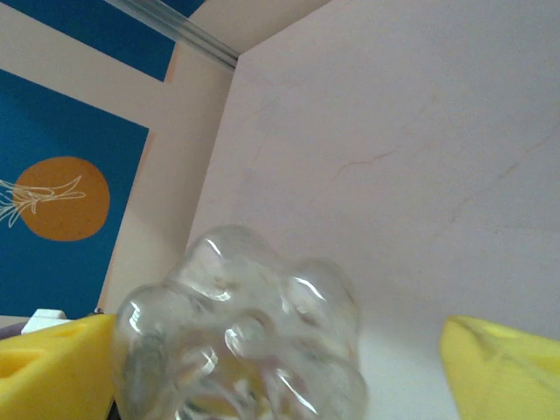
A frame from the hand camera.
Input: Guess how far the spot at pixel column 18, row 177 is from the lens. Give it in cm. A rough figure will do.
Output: 60cm
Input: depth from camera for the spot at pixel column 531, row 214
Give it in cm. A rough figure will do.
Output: 26cm
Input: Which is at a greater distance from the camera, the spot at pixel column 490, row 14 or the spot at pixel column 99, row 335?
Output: The spot at pixel column 490, row 14
